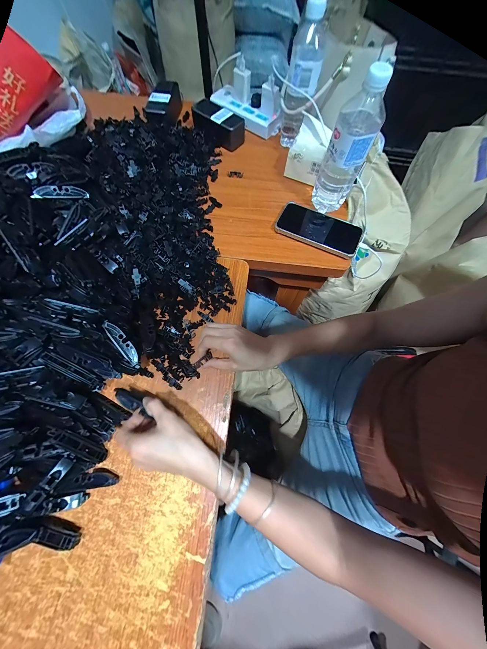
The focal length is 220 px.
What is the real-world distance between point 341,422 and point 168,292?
0.383 m

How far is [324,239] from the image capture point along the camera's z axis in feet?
1.837

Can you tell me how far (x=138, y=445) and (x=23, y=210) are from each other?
1.202ft

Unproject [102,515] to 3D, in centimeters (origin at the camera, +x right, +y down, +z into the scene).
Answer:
(-18.8, 25.5, 29.3)

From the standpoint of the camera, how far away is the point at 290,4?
935 mm

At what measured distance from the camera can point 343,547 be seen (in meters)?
0.240

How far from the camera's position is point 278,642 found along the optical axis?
0.663 meters

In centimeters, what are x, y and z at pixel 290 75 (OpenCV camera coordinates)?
(9.0, -48.2, 42.3)

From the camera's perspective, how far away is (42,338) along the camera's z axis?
0.292 meters

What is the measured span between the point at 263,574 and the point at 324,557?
0.915 ft

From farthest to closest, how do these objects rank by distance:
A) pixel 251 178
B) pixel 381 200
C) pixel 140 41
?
pixel 140 41 > pixel 381 200 > pixel 251 178

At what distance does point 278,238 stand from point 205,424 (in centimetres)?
37.2

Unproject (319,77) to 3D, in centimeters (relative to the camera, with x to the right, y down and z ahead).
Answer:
(14.1, -45.9, 40.7)

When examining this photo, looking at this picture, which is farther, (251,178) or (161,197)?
(251,178)

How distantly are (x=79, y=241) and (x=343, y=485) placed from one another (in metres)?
0.599

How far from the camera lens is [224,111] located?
49.3cm

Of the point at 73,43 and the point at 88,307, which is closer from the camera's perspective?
the point at 88,307

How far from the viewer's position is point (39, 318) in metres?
0.292

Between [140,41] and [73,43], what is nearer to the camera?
[73,43]

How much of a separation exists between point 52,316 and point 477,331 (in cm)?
51.4

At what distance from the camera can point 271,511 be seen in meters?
0.260

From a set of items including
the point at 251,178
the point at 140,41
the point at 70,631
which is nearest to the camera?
the point at 70,631

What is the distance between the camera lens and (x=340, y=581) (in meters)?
0.233
